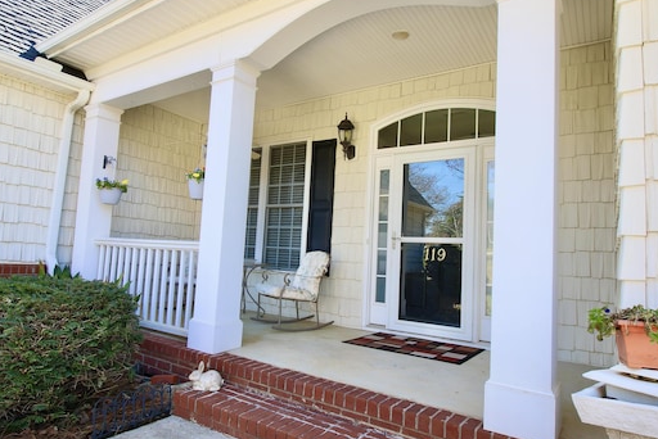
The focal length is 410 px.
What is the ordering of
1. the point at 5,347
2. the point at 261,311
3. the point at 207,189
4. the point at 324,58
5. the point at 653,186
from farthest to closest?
1. the point at 261,311
2. the point at 324,58
3. the point at 207,189
4. the point at 5,347
5. the point at 653,186

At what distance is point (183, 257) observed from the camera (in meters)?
3.63

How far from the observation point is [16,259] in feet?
13.4

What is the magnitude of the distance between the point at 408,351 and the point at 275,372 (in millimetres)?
1294

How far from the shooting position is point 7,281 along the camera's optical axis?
2.67 meters

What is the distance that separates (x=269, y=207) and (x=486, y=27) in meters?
3.14

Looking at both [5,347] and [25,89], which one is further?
[25,89]

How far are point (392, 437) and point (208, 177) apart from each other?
7.68 ft

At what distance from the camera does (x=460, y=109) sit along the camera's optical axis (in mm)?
4227

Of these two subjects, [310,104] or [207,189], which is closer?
[207,189]

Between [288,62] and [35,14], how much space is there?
3.20 meters

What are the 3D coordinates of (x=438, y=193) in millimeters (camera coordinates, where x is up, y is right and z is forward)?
(262, 1109, 4279)

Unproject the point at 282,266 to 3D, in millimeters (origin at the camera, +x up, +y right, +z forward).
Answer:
(-594, -597, 5135)

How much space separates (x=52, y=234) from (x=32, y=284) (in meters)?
2.05

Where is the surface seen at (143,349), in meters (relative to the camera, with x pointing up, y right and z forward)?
(-1.16, -1.65, 3.52)

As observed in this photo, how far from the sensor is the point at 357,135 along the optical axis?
4786mm

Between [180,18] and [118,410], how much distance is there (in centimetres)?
314

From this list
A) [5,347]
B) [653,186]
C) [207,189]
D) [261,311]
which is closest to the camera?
[653,186]

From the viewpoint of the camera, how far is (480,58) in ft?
13.1

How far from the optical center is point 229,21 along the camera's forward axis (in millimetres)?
3389

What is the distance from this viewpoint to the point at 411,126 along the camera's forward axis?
4.50 meters

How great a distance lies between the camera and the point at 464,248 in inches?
158

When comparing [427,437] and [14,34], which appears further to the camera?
[14,34]
